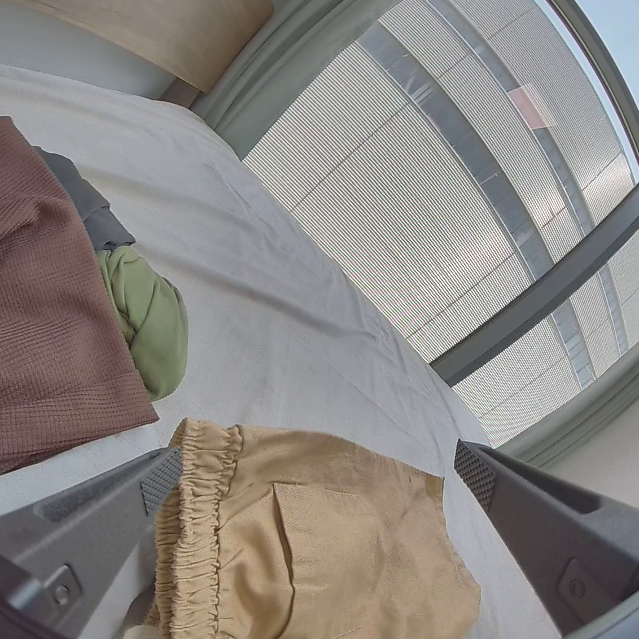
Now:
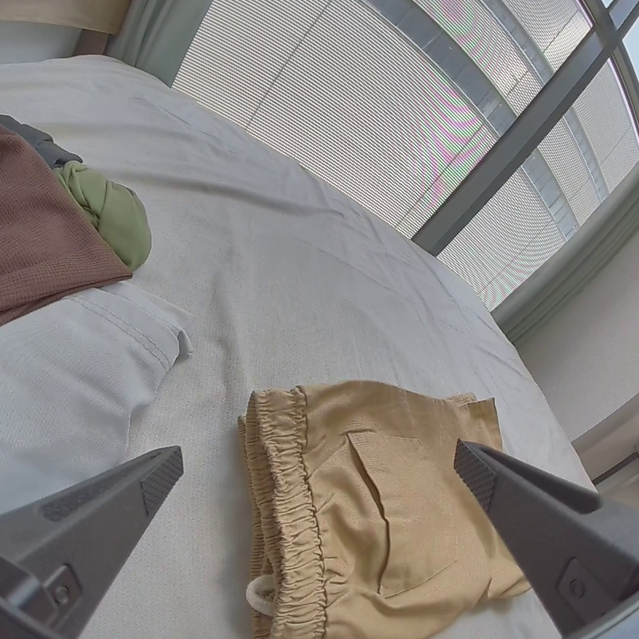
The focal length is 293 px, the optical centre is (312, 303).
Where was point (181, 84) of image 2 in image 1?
[250, 161]
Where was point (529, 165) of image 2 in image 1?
[557, 314]
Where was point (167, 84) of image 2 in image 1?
[239, 157]
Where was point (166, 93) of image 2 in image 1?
[236, 166]
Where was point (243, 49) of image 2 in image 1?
[316, 146]
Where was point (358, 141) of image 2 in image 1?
[401, 261]
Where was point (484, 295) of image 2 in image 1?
[490, 437]
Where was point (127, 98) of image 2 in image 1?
[198, 163]
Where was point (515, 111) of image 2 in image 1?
[551, 254]
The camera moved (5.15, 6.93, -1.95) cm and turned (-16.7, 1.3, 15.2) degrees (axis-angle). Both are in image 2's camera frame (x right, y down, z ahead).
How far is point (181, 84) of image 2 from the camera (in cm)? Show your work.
In image 1: (250, 161)
Lens distortion: too large to triangulate
Depth ≈ 85.9 cm
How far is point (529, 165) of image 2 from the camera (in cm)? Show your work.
In image 1: (557, 314)
Lens distortion: too large to triangulate
Depth ≈ 116.4 cm
